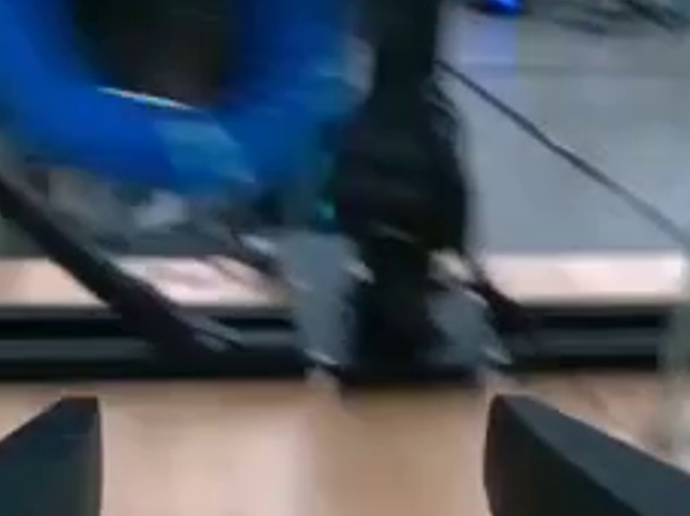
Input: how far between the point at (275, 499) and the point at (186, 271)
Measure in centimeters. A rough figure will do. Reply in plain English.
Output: From the point at (275, 499) to the point at (186, 271) it is 27 centimeters.
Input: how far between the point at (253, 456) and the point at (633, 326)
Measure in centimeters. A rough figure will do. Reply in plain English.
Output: From the point at (253, 456) to the point at (633, 326) it is 30 centimeters.
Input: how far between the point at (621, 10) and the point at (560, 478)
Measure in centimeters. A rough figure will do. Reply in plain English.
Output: From the point at (621, 10) to the point at (560, 478) it is 564 centimeters.
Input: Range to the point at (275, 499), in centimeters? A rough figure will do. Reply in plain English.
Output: Along the camera's viewing axis, the point at (275, 499) is 51 centimeters out.
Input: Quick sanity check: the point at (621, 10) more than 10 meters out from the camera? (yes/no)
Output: No.
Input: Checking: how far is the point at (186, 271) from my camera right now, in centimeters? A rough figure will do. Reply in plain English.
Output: In camera coordinates, the point at (186, 271) has a depth of 74 centimeters.
